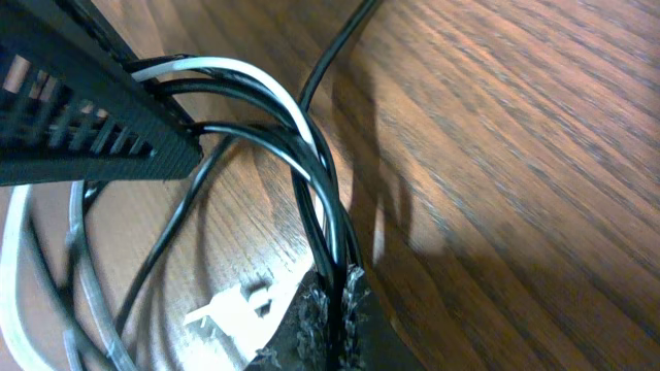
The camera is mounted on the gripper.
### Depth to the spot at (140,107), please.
That's 9.3 centimeters.

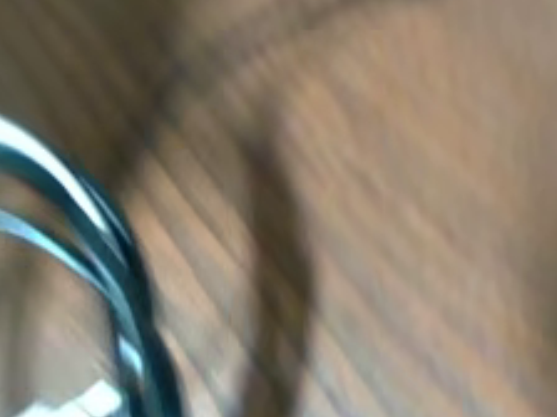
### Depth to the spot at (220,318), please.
That's 21.8 centimeters.

